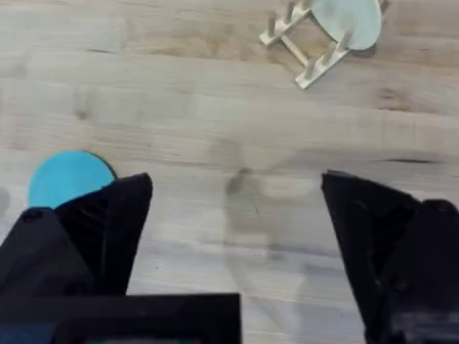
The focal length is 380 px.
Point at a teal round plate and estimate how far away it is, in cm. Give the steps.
Location: (73, 174)
Edges: (29, 191), (103, 161)
Size in the image = sqrt((103 - 29)^2 + (191 - 161)^2) = 80 px
True size: about 10.3 cm
Depth = focal length * true size / size in the image = 380 * 10.3 / 80 = 48.9 cm
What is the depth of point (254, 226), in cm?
45.1
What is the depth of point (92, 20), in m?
0.481
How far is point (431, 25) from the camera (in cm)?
44.8
